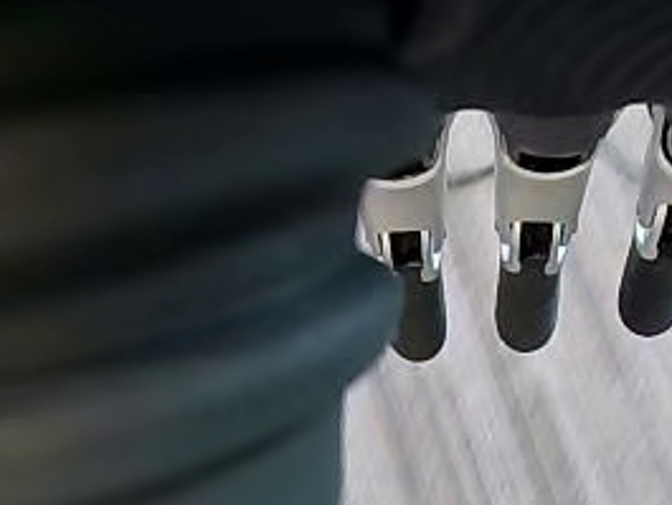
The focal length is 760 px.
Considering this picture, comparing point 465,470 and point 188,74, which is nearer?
point 188,74

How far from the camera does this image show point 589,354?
558 mm

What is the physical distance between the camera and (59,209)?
5.3 centimetres

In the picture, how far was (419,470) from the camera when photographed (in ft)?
1.94

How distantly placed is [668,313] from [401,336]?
67 millimetres

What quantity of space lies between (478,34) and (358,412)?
0.58 metres

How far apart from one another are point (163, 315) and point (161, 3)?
1.9 cm

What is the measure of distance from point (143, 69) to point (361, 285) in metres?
0.02

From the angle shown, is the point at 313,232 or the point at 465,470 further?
the point at 465,470

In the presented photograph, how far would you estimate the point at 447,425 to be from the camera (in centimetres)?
59.2

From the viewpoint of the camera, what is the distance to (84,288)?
0.05 m

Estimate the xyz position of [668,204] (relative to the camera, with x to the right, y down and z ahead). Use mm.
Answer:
(64, -10, 144)

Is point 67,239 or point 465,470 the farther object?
point 465,470

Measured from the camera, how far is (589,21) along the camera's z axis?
7.2cm

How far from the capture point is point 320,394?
6.3 cm

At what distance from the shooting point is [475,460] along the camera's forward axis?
573 millimetres

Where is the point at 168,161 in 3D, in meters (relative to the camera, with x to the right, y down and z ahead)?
(-0.010, -0.005, 0.054)

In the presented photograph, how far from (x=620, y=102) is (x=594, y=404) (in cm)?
50.4

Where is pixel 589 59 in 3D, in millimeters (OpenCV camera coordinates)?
(25, -19, 77)

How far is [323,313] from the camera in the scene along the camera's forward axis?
0.06 m
